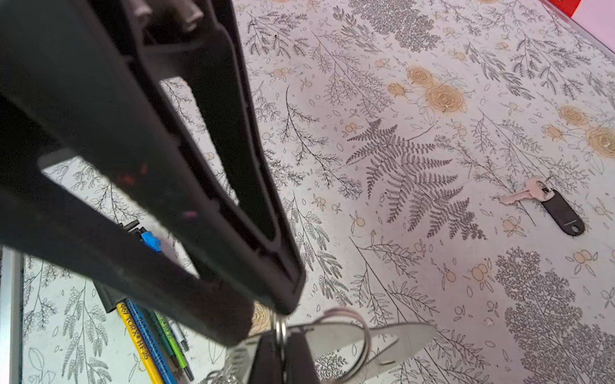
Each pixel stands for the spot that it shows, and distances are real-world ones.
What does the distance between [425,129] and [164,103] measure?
0.396 m

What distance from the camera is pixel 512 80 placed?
1.532 ft

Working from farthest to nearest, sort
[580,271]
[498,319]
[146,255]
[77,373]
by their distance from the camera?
1. [580,271]
2. [498,319]
3. [77,373]
4. [146,255]

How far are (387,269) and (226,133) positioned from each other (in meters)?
0.277

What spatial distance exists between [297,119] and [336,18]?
18.5 centimetres

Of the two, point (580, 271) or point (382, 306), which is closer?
point (382, 306)

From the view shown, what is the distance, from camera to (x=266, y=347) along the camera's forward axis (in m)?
0.091

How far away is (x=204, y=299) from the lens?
0.312ft

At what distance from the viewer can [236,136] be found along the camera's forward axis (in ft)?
0.336

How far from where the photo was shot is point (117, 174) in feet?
0.219

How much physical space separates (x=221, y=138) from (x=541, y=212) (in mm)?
378

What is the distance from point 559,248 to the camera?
1.212 feet

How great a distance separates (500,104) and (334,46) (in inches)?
8.31

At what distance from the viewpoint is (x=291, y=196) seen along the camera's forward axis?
15.03 inches

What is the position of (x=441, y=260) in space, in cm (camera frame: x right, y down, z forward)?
(12.0, 5.5, 35.9)

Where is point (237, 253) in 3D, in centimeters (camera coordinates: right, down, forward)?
(-1.5, 1.2, 8.2)

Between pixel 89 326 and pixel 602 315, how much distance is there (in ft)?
1.406

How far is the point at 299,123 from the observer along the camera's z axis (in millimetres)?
425

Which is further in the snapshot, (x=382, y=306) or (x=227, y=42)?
(x=382, y=306)

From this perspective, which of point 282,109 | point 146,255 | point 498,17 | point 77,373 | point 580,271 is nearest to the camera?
point 146,255

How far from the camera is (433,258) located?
359 millimetres

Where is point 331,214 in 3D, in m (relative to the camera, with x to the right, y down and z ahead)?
(0.022, 0.018, 0.375)
